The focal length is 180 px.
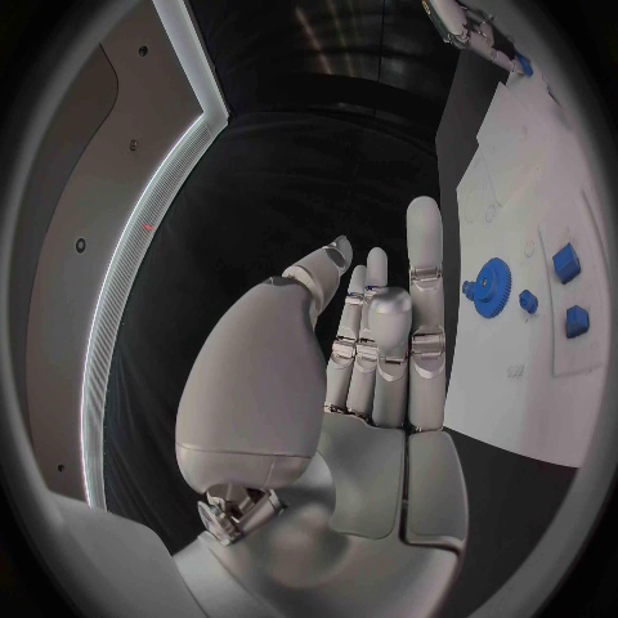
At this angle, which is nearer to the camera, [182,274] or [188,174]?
[182,274]

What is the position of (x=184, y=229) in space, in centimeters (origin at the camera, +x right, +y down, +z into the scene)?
(-77.1, -38.9, 85.9)

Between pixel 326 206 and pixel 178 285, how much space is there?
781 millimetres

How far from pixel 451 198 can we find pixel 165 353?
1.14 meters

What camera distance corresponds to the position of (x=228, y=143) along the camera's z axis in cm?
105.7

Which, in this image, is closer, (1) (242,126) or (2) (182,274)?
(2) (182,274)

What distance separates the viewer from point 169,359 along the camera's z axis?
0.65 meters

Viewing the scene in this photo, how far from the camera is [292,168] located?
2.489ft

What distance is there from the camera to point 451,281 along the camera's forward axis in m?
0.27

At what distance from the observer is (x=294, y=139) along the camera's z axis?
833 mm

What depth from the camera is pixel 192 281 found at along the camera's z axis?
2.369 feet

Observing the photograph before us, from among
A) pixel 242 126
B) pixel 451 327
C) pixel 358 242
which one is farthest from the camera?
pixel 242 126

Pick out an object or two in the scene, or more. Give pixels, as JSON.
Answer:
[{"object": "gear", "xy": [488, 281]}]

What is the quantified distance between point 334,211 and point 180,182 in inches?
54.82

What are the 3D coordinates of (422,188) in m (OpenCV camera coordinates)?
(0.455, -0.397, 0.566)

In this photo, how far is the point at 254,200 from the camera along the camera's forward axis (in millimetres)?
759

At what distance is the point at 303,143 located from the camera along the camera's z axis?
802 millimetres

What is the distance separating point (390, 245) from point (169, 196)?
159.0cm
